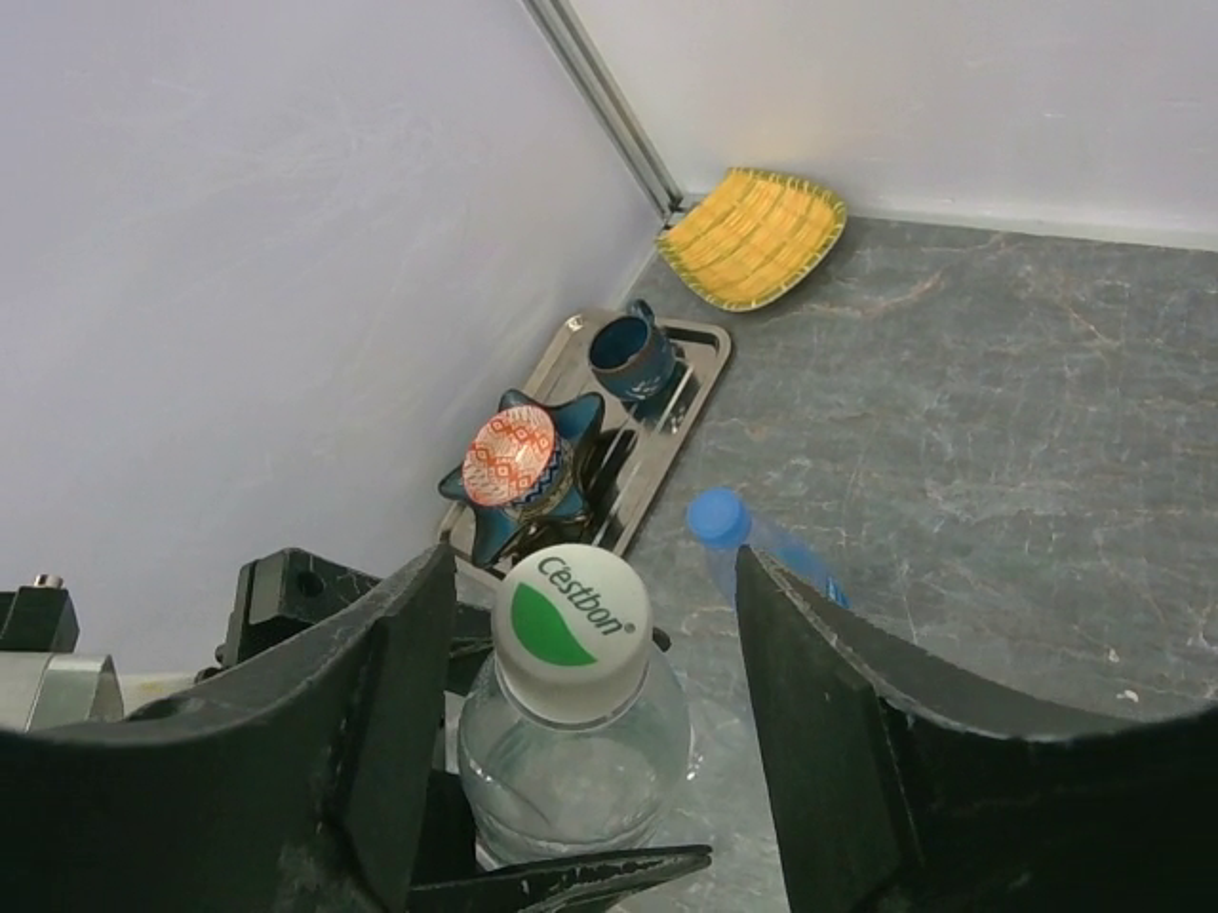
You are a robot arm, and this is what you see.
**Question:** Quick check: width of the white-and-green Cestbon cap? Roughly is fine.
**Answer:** 3 centimetres, roughly.

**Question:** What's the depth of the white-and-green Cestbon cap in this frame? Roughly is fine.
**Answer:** About 15 centimetres.

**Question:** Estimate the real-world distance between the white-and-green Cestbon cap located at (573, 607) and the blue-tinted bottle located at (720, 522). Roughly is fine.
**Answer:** Around 28 centimetres.

